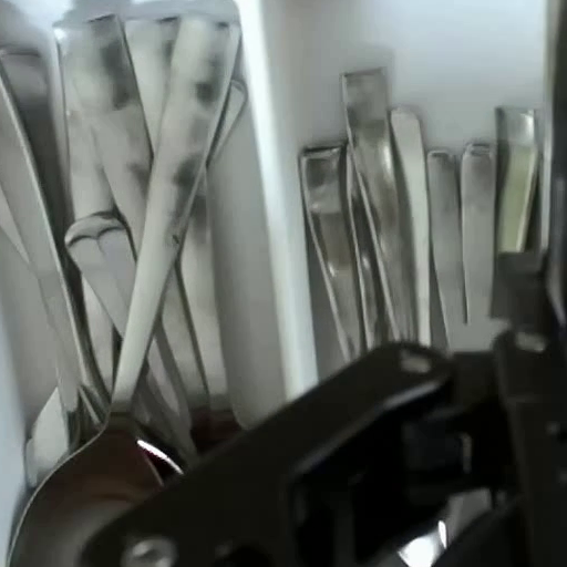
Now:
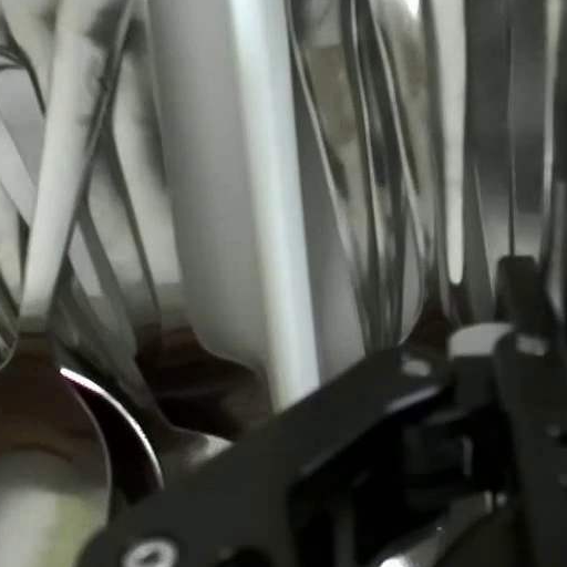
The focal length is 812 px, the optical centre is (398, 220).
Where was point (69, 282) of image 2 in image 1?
[146, 376]
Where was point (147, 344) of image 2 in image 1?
[199, 422]
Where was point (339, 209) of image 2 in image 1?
[339, 322]
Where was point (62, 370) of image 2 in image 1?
[138, 441]
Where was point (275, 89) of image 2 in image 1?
[293, 239]
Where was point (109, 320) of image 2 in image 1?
[173, 404]
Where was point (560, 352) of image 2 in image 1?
on the gripper
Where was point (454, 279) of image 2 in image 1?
hidden
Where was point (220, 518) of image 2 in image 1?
on the gripper
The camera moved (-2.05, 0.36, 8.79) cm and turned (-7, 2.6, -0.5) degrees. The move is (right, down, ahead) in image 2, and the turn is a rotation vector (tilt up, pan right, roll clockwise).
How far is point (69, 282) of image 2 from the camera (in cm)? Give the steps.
Same point in image 1: (146, 376)
Lens distortion: small
Without the rotation = (146, 376) rotated by (7, -2.6, 0.5) degrees = (108, 274)
Disparity in x = 108 - 69 = 39 px
Pixels from centre = 108 - 398 = -290 px
Depth = (focal length * move right - pixels from centre * move ahead) / disparity = (812 * (-2.05) - (-290) * 8.79) / 39 = (-1664.6 - (-2549.1)) / 39 = 884.5 / 39 = 22.7 cm
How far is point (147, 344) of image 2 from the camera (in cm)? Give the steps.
Same point in image 1: (199, 422)
Lens distortion: small
Without the rotation = (199, 422) rotated by (7, -2.6, 0.5) degrees = (163, 319)
Disparity in y = 319 - 344 = -25 px
Pixels from centre = 319 - 220 = 99 px
Depth = (focal length * move down - pixels from centre * move ahead) / disparity = (812 * 0.36 - 99 * 8.79) / (-25) = (292.32 - 870.21) / (-25) = -577.89 / (-25) = 23.1 cm
